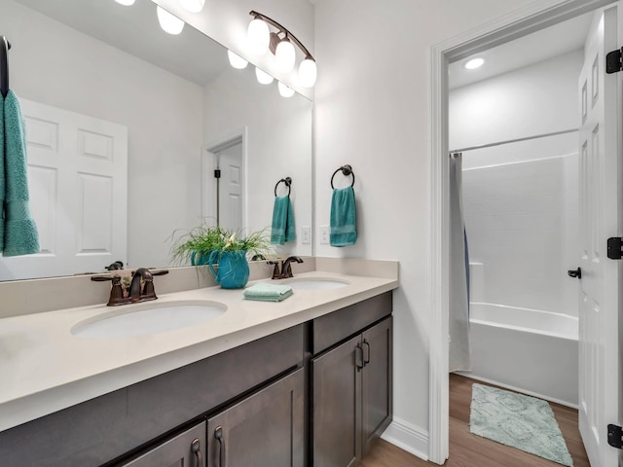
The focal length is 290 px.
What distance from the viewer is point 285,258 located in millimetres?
1757

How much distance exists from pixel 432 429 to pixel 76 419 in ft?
4.83

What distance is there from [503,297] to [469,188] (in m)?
1.09

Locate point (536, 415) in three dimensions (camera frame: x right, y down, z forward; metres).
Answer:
(1.34, 1.09, 1.71)

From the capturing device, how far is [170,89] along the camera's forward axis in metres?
1.21

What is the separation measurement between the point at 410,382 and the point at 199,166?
59.4 inches

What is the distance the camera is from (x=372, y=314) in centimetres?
137

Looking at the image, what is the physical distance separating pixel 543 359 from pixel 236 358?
2177 mm

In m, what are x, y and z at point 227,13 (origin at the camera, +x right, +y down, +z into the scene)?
(-0.42, -1.10, 1.43)

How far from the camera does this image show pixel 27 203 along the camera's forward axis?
685 mm

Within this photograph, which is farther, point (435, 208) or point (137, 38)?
point (435, 208)

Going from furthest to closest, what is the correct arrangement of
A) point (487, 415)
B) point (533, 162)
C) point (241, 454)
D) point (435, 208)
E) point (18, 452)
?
1. point (533, 162)
2. point (487, 415)
3. point (435, 208)
4. point (241, 454)
5. point (18, 452)

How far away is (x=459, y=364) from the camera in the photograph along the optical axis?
215 centimetres

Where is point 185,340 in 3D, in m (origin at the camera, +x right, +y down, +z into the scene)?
(-0.28, 0.24, 0.64)

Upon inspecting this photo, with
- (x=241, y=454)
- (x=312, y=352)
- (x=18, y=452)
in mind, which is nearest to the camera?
(x=18, y=452)

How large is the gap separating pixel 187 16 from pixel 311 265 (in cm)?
144

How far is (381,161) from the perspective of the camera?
1615mm

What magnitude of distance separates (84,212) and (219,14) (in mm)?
1136

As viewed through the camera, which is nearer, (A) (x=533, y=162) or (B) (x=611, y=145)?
(B) (x=611, y=145)

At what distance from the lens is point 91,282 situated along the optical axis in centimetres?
98

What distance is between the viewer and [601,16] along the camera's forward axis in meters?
1.24

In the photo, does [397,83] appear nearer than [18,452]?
No

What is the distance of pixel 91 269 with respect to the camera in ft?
3.26
